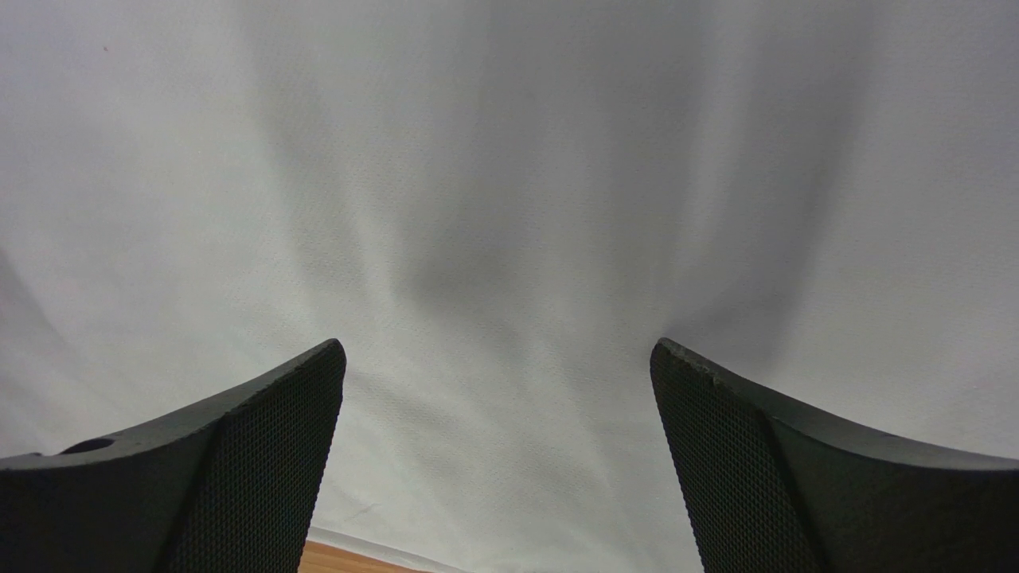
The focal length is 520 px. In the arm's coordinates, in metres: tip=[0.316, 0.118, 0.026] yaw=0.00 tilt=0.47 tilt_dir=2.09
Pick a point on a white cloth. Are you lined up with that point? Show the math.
White cloth: at (493, 188)
Going straight down, the gripper lands at: (513, 317)
Error right in the picture ≈ -0.006 m
Error up in the picture ≈ 0.042 m
Picture right, in the arm's axes = (cos(yaw), sin(yaw)) = (cos(0.00), sin(0.00)) = (1.000, 0.000)
Picture up, in the arm's axes = (-sin(yaw), cos(yaw)) = (0.000, 1.000)
Move = error right × picture right + error up × picture up = -0.006 × (1.000, 0.000) + 0.042 × (0.000, 1.000) = (-0.006, 0.042) m
Goal = tip + move = (0.316, 0.118) + (-0.006, 0.042) = (0.310, 0.160) m
Distance to move = √((-0.006)² + 0.042²) = 0.042 m
Lined up (within 0.02 m)? 0.042 ≥ 0.02, so no
